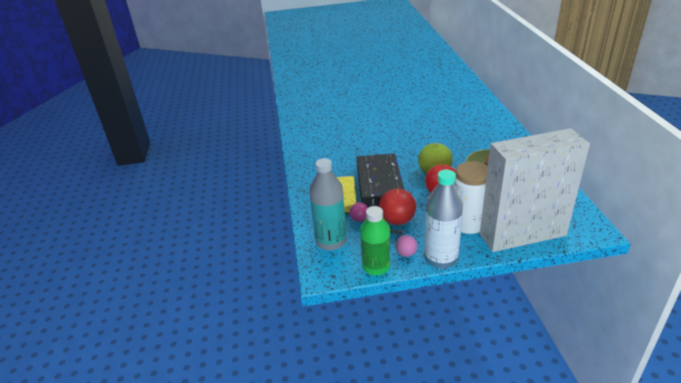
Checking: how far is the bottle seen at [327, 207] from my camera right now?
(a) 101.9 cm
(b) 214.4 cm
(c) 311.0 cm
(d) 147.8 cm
(a) 101.9 cm
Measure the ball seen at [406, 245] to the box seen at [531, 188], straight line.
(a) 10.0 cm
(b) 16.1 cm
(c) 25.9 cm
(c) 25.9 cm
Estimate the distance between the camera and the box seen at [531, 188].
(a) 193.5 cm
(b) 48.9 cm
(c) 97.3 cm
(c) 97.3 cm
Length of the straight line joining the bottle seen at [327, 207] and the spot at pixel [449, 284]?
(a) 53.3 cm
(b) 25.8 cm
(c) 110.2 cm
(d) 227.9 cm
(c) 110.2 cm
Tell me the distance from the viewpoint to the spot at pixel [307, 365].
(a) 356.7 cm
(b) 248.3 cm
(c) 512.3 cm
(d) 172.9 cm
(d) 172.9 cm
